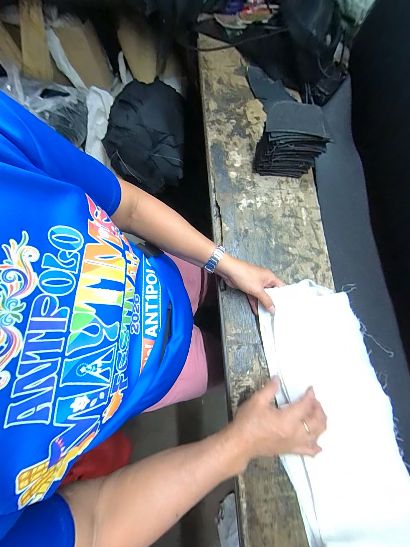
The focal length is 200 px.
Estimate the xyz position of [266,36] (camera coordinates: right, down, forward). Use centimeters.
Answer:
(14.3, -55.3, 46.0)

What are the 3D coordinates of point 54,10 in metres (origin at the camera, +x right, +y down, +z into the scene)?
(-0.575, -1.003, 0.749)

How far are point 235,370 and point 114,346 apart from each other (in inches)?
10.43

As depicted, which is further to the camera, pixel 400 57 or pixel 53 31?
pixel 53 31

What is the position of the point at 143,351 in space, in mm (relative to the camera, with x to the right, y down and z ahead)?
(-75, 95, 241)

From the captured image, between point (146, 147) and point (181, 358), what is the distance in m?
0.760

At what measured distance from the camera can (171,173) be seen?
80.4cm

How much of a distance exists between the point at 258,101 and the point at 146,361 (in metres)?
0.660

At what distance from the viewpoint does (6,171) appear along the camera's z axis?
5.51 inches

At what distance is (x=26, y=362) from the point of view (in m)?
0.142

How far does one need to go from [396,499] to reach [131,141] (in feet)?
3.664

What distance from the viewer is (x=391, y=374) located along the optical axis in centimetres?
37.5

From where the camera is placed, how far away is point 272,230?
1.466 ft

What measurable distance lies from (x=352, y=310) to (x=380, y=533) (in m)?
0.333

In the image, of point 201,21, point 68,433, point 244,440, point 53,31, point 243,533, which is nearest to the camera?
point 68,433

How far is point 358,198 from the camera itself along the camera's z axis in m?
0.451

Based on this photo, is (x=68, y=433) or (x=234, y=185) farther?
(x=234, y=185)

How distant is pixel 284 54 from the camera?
0.503 meters

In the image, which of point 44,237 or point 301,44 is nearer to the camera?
point 44,237

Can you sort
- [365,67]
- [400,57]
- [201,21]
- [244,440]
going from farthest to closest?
[201,21]
[365,67]
[400,57]
[244,440]

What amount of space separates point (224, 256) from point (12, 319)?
27.8 centimetres

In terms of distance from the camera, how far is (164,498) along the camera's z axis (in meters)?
0.248

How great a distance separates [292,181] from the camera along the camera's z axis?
47.4cm
